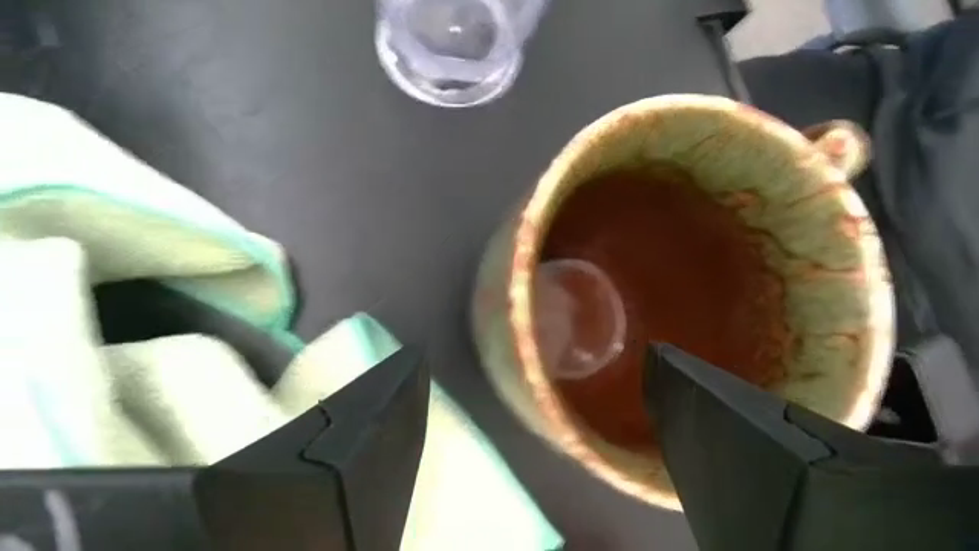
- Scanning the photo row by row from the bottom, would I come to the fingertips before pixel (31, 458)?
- No
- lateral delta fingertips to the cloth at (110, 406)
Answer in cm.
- Left: 11.4 cm
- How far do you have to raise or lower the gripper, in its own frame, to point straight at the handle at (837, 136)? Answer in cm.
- Up: 4.5 cm
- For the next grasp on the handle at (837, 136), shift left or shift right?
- Right
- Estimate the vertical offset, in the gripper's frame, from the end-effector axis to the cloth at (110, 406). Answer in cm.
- Down: 2.2 cm
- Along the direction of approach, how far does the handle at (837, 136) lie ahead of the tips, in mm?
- 61 mm
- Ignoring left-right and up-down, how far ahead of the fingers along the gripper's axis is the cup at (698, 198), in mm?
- 65 mm
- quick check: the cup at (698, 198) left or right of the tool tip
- Right
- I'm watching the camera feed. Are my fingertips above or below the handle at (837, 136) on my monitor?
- Below
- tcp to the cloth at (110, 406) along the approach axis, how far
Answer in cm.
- 1.7 cm
